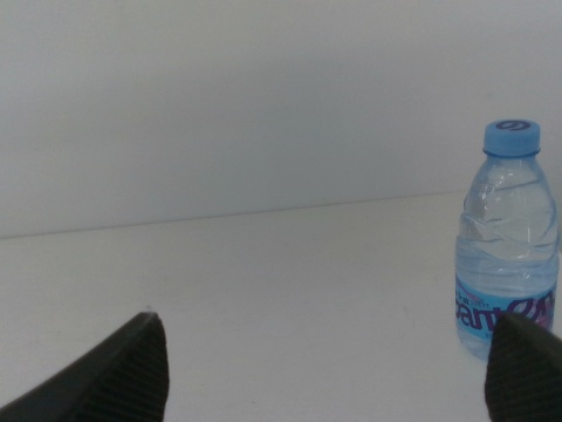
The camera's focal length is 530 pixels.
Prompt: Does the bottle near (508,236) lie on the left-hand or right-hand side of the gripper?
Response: Right.

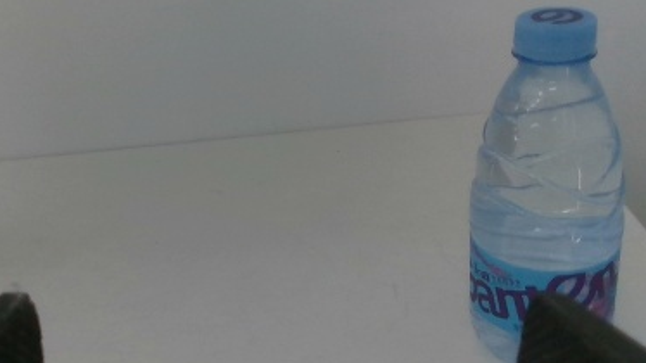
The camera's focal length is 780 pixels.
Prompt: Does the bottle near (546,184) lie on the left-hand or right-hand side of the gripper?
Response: Right.

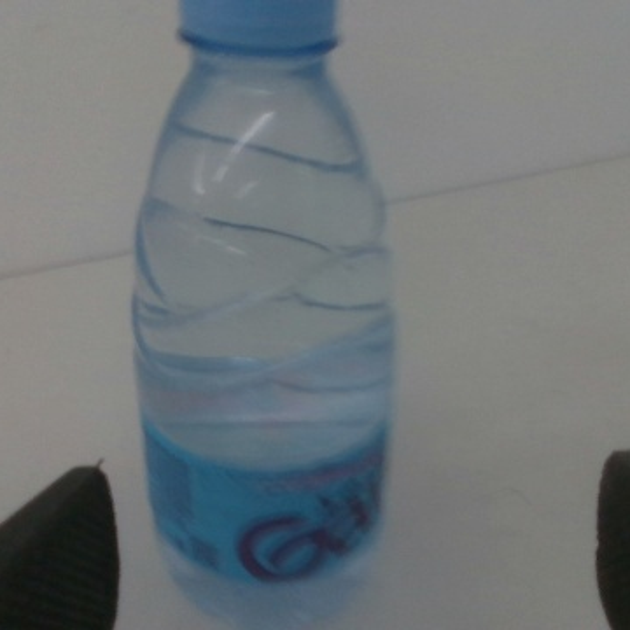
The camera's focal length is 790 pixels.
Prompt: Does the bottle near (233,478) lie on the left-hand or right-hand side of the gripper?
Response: Left.

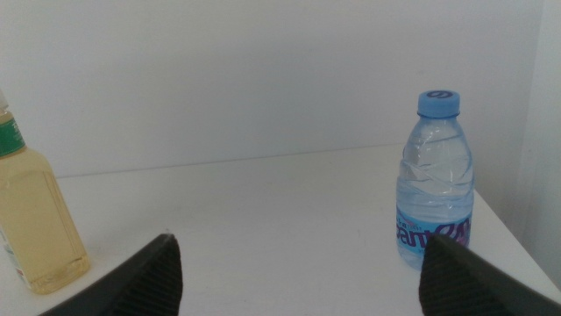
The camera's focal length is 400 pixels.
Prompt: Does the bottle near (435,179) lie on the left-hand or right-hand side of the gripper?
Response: Right.

